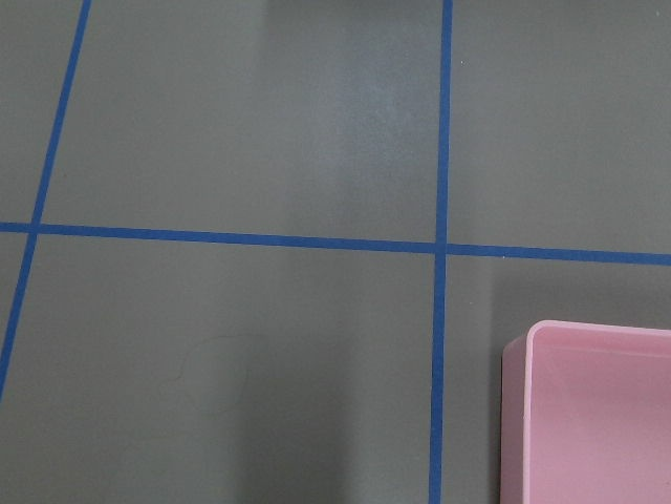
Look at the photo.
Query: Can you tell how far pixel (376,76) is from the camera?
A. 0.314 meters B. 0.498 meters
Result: B.
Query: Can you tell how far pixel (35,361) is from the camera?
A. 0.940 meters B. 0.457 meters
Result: B.
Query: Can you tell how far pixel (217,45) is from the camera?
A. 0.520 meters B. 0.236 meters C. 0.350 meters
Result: A.
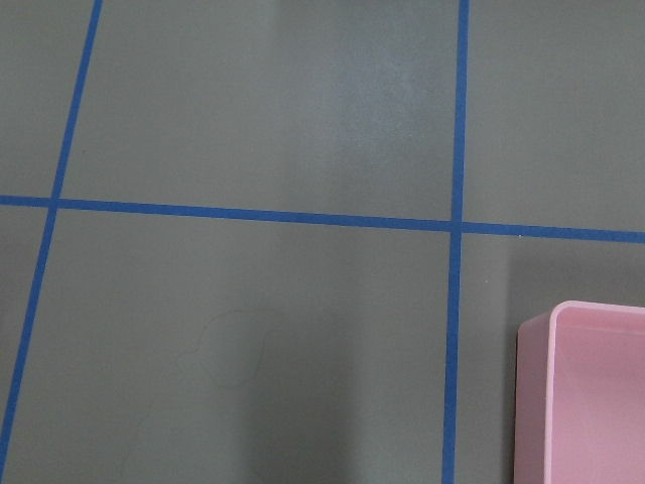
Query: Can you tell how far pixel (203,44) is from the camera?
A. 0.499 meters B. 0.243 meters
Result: A.
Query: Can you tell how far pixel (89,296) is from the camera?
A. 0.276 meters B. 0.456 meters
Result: B.
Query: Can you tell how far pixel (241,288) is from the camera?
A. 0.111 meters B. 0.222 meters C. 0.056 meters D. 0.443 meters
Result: D.
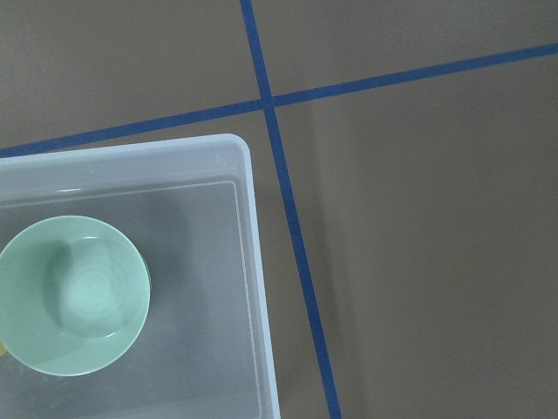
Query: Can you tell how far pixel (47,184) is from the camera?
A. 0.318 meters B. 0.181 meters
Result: A.
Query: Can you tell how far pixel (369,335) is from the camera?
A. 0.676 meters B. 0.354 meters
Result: B.
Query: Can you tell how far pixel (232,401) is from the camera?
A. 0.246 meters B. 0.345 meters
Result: B.
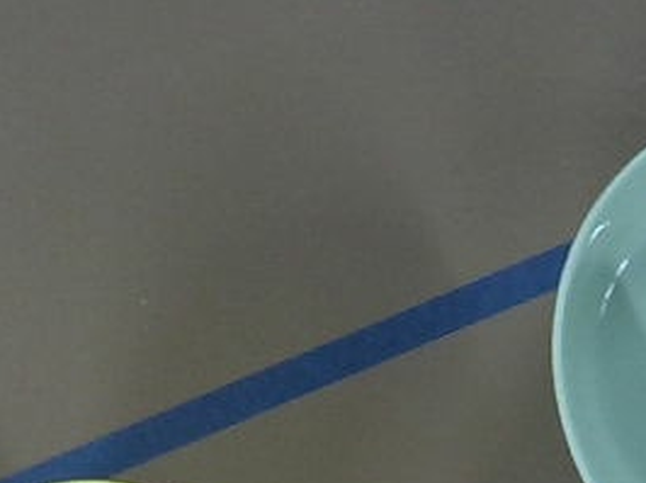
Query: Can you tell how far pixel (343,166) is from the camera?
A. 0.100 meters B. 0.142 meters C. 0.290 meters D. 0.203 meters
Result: C.
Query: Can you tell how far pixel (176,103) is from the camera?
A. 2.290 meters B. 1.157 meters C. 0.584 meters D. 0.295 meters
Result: D.
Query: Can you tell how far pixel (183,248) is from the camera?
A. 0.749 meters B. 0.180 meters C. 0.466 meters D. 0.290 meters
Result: D.
